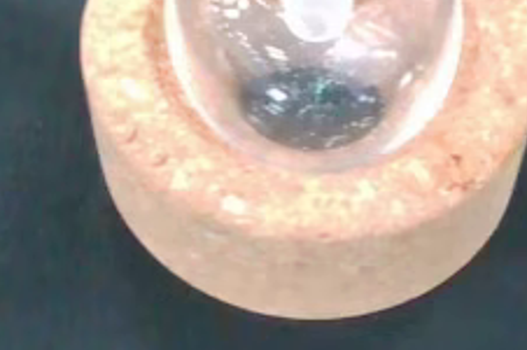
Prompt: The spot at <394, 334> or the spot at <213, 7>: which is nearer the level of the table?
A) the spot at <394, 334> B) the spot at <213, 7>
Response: A) the spot at <394, 334>

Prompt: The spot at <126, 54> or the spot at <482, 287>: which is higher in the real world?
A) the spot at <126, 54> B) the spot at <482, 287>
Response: A) the spot at <126, 54>

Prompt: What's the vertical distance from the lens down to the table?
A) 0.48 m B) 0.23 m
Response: B) 0.23 m

